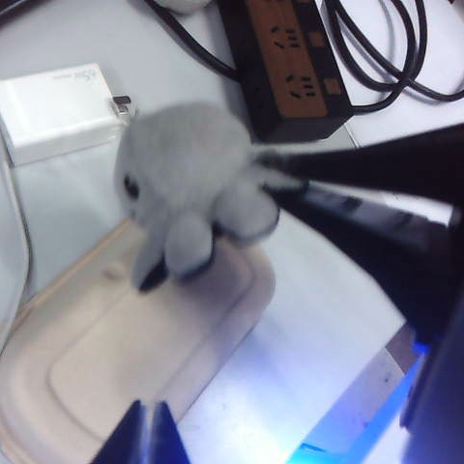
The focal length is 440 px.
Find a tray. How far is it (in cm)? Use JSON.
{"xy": [118, 359], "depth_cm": 21.7}
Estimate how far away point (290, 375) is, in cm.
30.0
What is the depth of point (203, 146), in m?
0.16
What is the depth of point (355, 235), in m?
0.15
